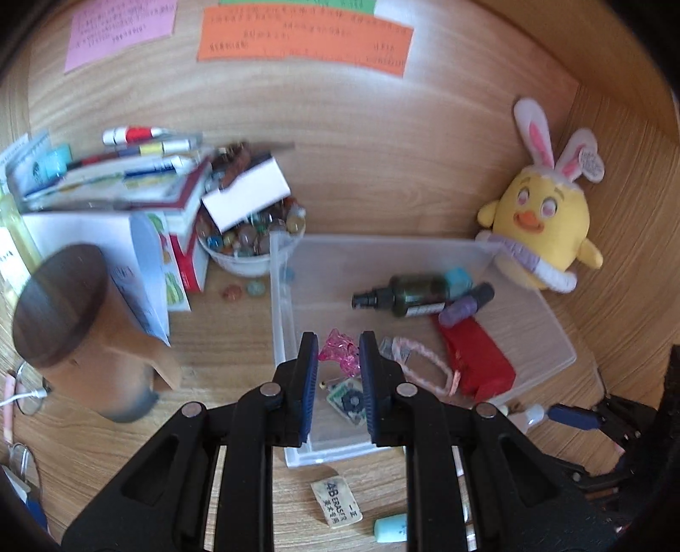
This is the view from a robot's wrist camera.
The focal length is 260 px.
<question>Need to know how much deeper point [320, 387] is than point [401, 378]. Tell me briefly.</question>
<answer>Something like 0.112m.</answer>
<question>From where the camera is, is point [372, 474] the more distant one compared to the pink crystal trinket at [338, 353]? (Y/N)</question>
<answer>Y.</answer>
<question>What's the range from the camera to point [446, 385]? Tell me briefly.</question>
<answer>Roughly 0.205m from the viewpoint.</answer>
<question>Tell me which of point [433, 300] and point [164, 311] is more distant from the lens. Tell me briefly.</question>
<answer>Point [433, 300], by depth.</answer>
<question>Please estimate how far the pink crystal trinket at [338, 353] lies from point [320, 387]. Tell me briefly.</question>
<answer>Around 0.087m, point to point.</answer>
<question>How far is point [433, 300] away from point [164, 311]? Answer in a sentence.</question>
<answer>It's about 0.251m.</answer>
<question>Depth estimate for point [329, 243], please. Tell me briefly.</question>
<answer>0.214m or so.</answer>
